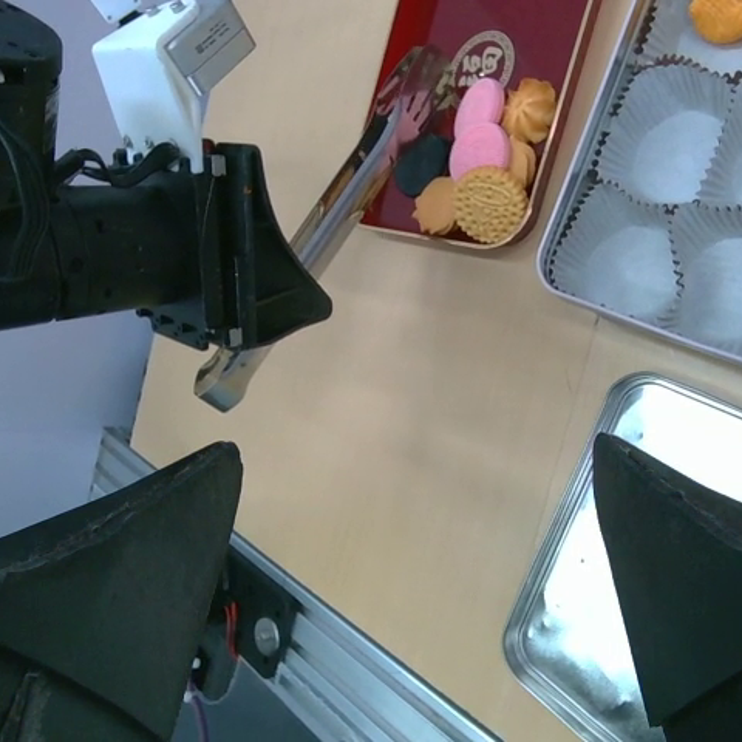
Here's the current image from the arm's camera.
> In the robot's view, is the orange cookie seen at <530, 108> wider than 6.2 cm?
nope
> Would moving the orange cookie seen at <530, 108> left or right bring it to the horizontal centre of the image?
left
